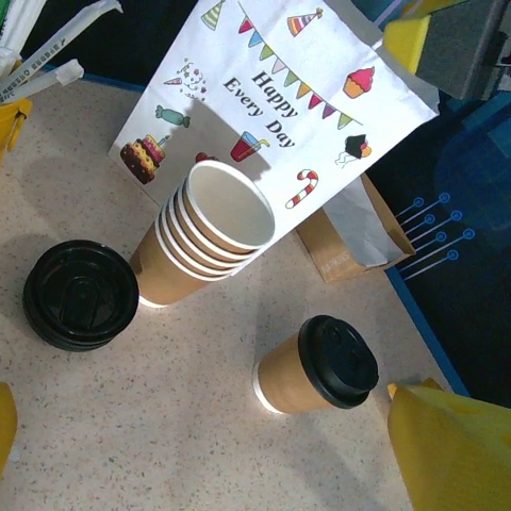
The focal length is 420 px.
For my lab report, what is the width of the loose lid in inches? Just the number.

3.7

